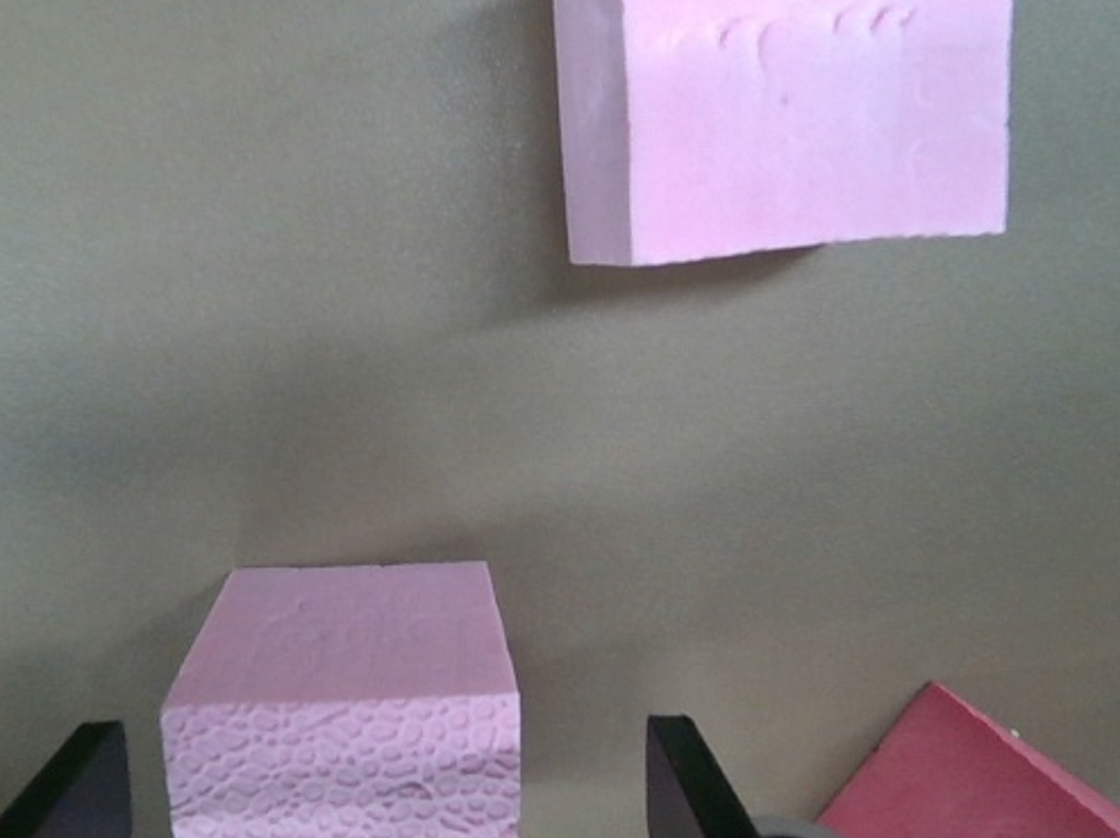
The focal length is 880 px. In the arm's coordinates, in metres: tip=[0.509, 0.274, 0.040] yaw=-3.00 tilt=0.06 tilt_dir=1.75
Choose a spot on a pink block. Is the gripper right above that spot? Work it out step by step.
Pink block: at (341, 711)
Going straight down, the gripper lands at: (388, 734)
Gap right in the picture ≈ -0.006 m
Gap up in the picture ≈ 0.015 m
Picture right, in the arm's axes = (cos(yaw), sin(yaw)) = (cos(-3.00), sin(-3.00)) = (-0.990, -0.141)
Picture up, in the arm's axes = (-sin(yaw), cos(yaw)) = (0.141, -0.990)
Move = gap right × picture right + gap up × picture up = -0.006 × (-0.990, -0.141) + 0.015 × (0.141, -0.990) = (0.008, -0.014) m
New position = tip + move = (0.509, 0.274) + (0.008, -0.014) = (0.517, 0.260) m
Length of the move = √(0.008² + (-0.014)²) = 0.016 m
Lined up (within 0.02 m)? 0.016 < 0.02, so yes
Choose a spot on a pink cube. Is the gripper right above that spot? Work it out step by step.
Pink cube: at (953, 795)
Going straight down, the gripper lands at: (388, 734)
Gap right in the picture ≈ 0.123 m
Gap up in the picture ≈ -0.030 m
Picture right, in the arm's axes = (cos(yaw), sin(yaw)) = (cos(-3.00), sin(-3.00)) = (-0.990, -0.141)
Picture up, in the arm's axes = (-sin(yaw), cos(yaw)) = (0.141, -0.990)
Move = gap right × picture right + gap up × picture up = 0.123 × (-0.990, -0.141) + (-0.030) × (0.141, -0.990) = (-0.126, 0.012) m
New position = tip + move = (0.509, 0.274) + (-0.126, 0.012) = (0.383, 0.286) m
Length of the move = √((-0.126)² + 0.012²) = 0.127 m
Lined up (within 0.02 m)? 0.127 ≥ 0.02, so no
